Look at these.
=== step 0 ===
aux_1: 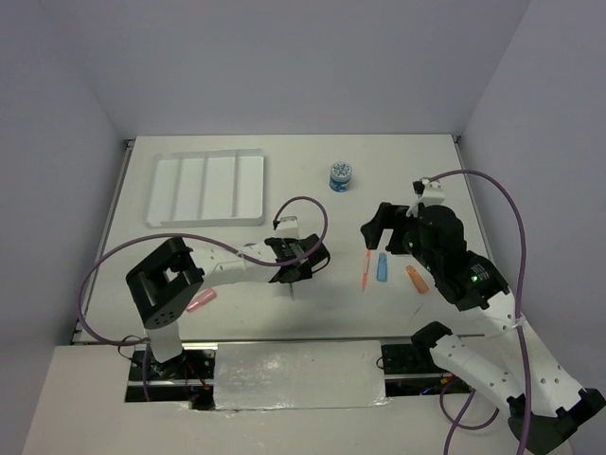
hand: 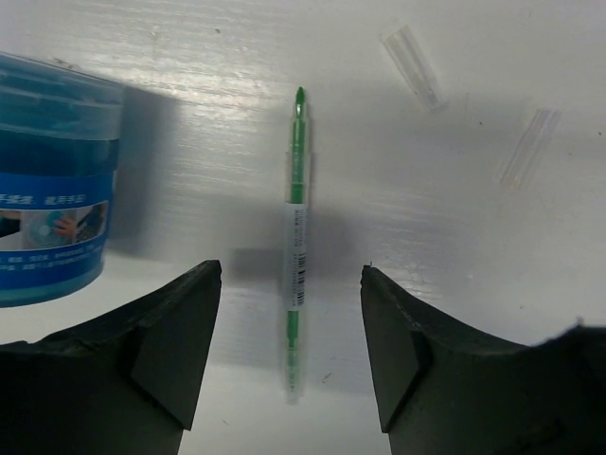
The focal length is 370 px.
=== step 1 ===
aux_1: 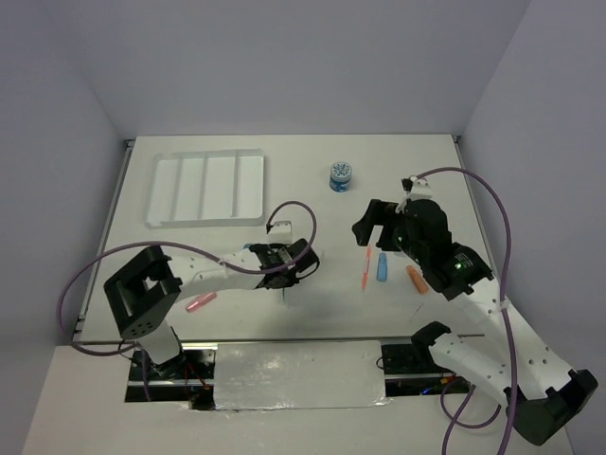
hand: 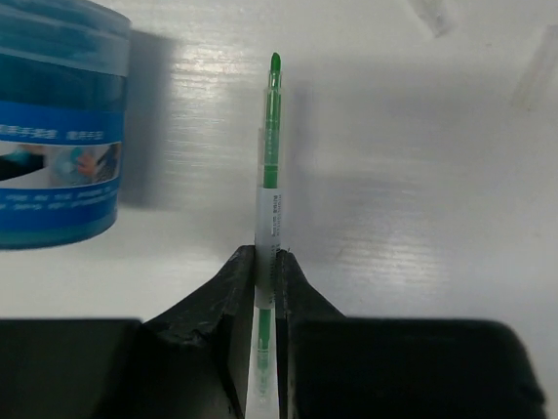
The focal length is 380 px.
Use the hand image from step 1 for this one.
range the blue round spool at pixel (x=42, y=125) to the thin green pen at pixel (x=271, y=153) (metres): 0.078
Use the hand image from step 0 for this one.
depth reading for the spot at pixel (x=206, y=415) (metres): 0.189
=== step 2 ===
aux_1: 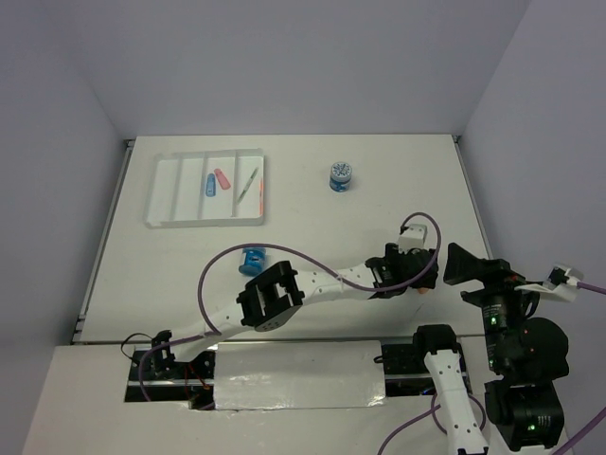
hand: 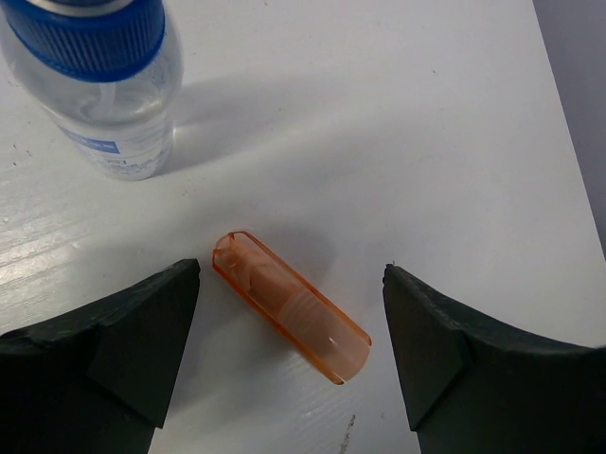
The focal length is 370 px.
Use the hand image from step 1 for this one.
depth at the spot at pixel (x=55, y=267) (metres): 0.173
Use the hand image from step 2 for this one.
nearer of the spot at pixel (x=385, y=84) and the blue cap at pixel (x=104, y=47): blue cap at pixel (x=104, y=47)
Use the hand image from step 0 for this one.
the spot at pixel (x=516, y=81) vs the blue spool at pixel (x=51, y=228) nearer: blue spool at pixel (x=51, y=228)
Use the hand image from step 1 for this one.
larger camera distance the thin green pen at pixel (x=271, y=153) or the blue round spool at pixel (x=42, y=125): thin green pen
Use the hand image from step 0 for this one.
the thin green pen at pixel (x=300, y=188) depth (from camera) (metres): 0.158
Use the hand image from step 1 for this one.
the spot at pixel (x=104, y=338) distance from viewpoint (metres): 0.036
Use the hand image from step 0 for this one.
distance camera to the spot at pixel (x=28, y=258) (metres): 0.108
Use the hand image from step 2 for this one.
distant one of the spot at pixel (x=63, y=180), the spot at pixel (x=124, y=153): spot at pixel (x=63, y=180)
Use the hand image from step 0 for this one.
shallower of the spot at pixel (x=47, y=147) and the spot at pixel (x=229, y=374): spot at pixel (x=47, y=147)
